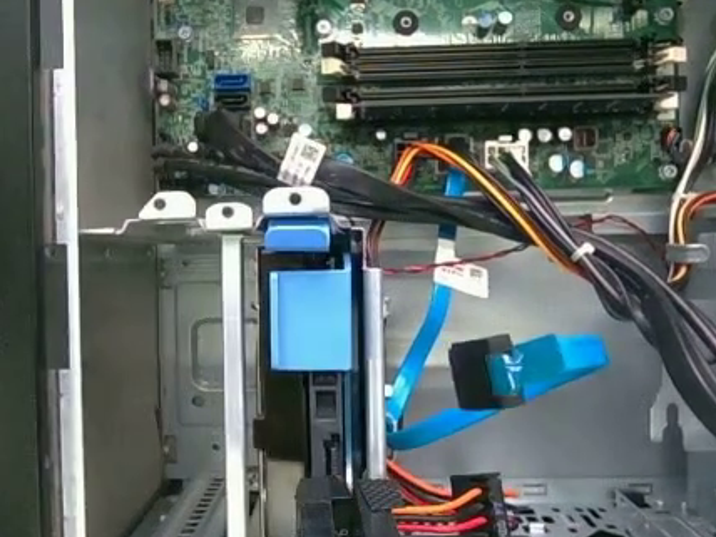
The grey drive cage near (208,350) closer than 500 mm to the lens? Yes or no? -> Yes.
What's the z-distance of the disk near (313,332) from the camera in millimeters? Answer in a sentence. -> In camera coordinates, the disk near (313,332) has a depth of 173 mm.
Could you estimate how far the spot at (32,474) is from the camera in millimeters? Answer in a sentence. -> Seen from the camera, the spot at (32,474) lies at a depth of 156 mm.
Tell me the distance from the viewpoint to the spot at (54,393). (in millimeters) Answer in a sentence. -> The spot at (54,393) appears at a camera distance of 162 mm.
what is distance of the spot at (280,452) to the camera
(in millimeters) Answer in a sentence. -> The distance from the camera to the spot at (280,452) is 179 mm.
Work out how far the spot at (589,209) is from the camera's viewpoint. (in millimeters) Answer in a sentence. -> In this image, the depth of the spot at (589,209) is roughly 321 mm.
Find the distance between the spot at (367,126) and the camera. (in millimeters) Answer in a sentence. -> In this image, the depth of the spot at (367,126) is roughly 310 mm.
